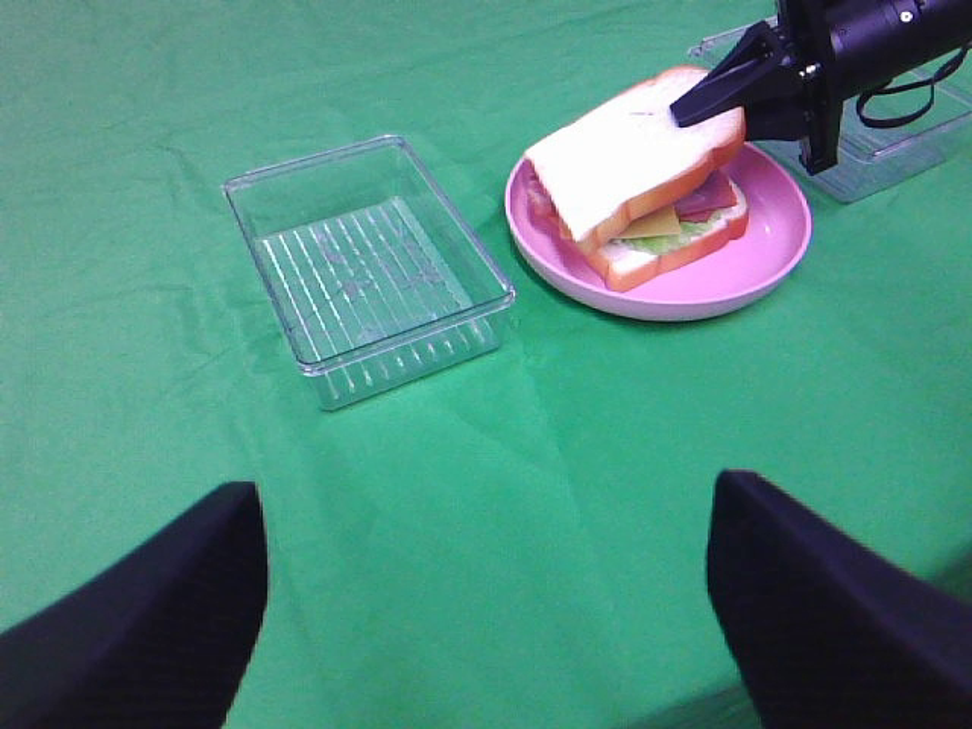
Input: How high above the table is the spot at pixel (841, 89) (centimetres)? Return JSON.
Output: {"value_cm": 12.7}
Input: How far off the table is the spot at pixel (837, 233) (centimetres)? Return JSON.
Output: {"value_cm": 0.0}
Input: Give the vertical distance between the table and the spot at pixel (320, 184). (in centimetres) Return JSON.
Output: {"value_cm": 2.8}
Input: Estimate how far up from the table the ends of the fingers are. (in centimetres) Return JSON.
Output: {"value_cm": 25.1}
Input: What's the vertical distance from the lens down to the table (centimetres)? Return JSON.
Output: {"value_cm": 36.1}
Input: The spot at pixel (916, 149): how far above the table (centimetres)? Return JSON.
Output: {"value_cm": 3.2}
